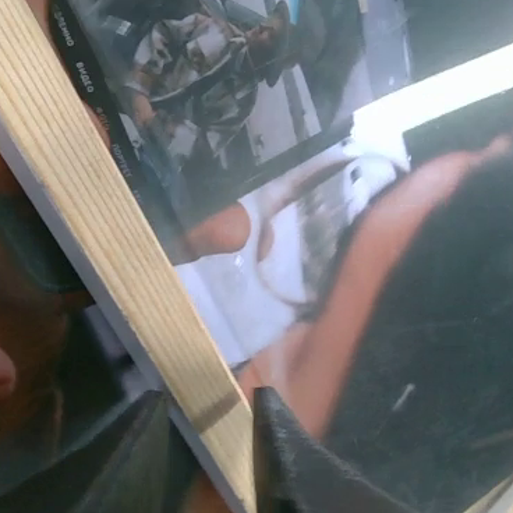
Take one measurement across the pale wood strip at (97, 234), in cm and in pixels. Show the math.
Real span ≈ 2.1 cm
Opposite edges: (65, 255), (139, 208)
Apparent span = √((139 − 65)² + (255 − 208)²) = 88 px
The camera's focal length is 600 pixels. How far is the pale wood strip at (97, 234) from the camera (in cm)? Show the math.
Distance = focal length × real span / apparent span = 600 × 2.1 / 88 = 14.3 cm
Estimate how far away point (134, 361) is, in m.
0.163
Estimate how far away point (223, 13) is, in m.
0.155
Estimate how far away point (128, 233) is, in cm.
14.9
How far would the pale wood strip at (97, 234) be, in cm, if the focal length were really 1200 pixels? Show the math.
Distance = focal length × real span / apparent span = 1200 × 2.1 / 88 = 28.6 cm
